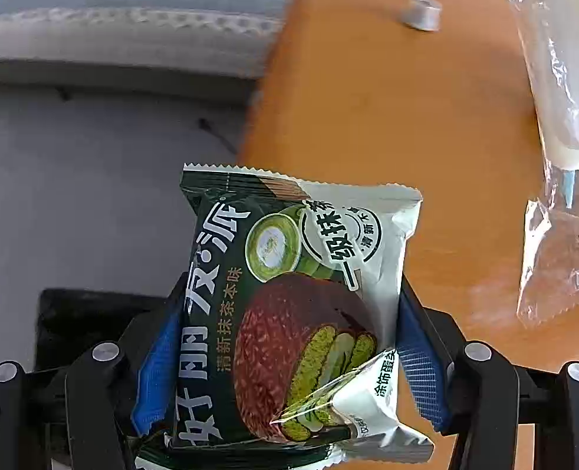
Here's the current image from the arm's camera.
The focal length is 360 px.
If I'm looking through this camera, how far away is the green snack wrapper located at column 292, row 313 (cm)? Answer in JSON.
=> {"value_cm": 9}
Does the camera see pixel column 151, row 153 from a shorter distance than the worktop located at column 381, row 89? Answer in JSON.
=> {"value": false}
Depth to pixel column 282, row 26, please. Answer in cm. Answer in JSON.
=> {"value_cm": 27}
